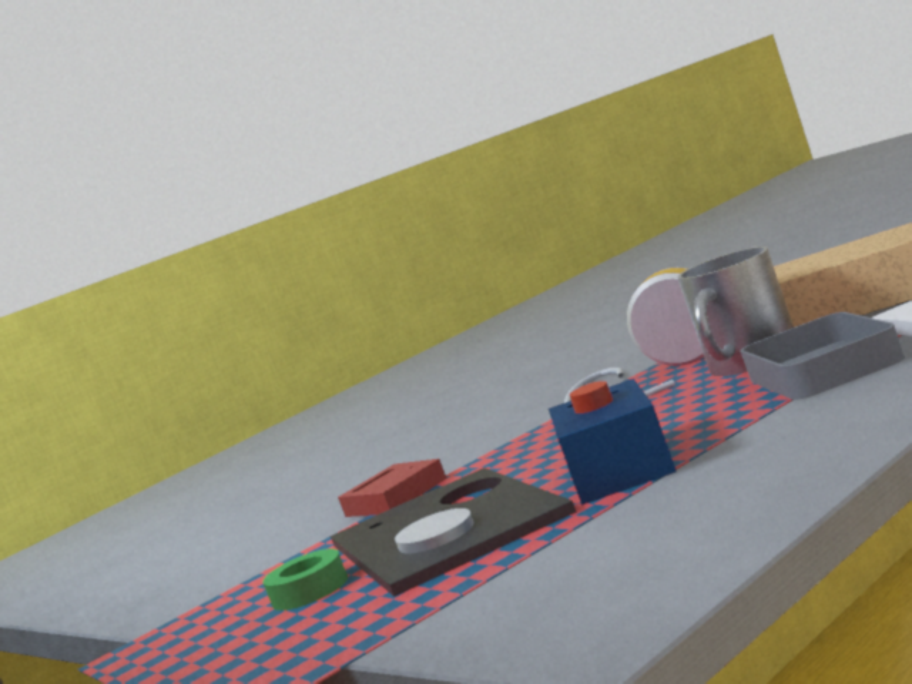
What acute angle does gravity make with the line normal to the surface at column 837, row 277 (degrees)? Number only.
90
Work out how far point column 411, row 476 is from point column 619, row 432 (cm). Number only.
24.2
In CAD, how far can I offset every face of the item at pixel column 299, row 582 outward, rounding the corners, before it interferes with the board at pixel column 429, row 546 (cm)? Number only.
1.0
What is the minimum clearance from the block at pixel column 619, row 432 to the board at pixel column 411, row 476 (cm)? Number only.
14.2
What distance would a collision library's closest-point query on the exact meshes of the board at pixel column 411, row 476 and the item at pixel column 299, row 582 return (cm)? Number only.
11.5
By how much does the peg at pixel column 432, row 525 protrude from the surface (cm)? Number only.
0.8
